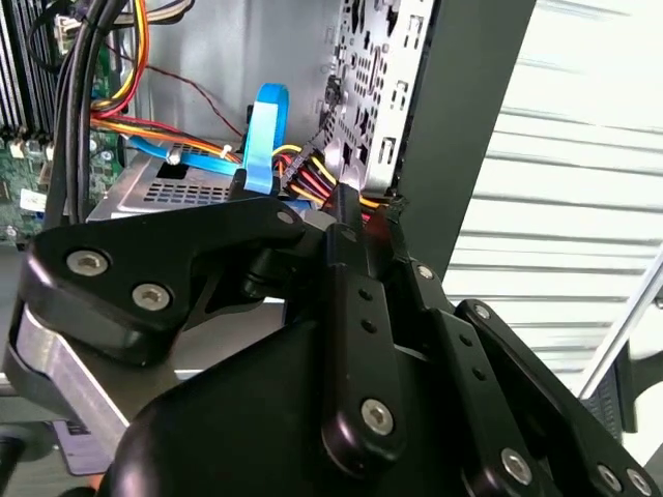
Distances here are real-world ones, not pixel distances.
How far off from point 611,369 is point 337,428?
2.601 ft

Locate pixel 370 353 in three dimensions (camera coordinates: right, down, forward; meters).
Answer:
(0.007, 0.020, 0.076)

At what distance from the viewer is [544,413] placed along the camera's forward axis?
0.091 metres

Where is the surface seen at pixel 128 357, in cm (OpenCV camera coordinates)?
(-3.3, 1.8, 6.7)

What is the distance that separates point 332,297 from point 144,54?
178 millimetres

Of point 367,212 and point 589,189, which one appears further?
point 589,189

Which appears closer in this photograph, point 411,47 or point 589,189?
point 411,47

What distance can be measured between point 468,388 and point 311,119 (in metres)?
0.278

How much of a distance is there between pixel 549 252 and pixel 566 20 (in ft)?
0.736

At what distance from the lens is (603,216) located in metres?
0.418

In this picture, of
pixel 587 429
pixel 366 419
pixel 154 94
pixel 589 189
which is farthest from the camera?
pixel 589 189

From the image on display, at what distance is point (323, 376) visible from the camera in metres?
0.074

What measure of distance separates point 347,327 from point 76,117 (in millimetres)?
215

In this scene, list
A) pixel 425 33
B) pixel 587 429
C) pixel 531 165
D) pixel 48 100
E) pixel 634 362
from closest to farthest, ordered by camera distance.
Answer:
pixel 587 429
pixel 425 33
pixel 48 100
pixel 531 165
pixel 634 362

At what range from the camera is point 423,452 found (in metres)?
0.069

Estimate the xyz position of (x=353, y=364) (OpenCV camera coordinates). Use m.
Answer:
(0.004, 0.021, 0.071)

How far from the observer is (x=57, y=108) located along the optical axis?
0.725 feet

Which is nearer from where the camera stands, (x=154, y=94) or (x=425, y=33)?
(x=425, y=33)

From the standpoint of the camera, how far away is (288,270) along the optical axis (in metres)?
0.110

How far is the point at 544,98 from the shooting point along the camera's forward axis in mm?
339

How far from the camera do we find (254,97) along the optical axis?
310 millimetres

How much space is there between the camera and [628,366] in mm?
693

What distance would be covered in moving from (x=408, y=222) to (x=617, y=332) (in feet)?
1.610
